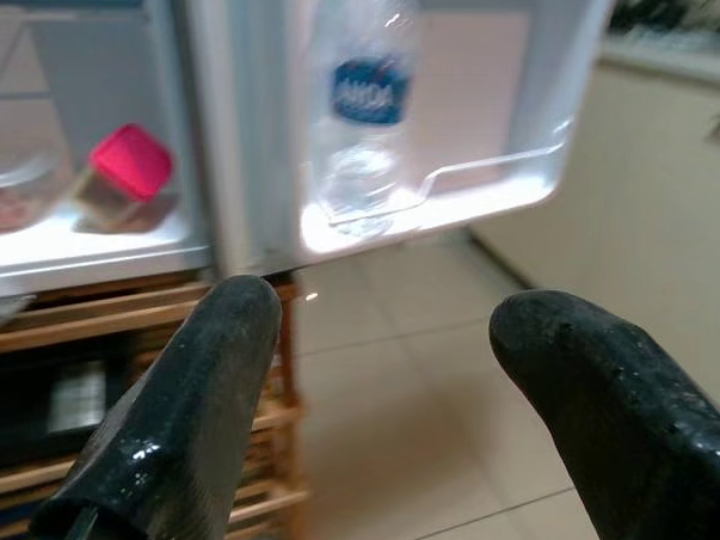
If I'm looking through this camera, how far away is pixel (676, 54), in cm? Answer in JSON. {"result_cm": 96.9}
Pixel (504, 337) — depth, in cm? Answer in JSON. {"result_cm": 9.6}
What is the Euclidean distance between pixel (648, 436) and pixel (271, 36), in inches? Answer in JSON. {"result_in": 12.7}
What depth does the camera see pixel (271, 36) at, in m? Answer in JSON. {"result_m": 0.314}
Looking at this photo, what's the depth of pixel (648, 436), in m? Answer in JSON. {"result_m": 0.060}
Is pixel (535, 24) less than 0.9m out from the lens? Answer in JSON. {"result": true}
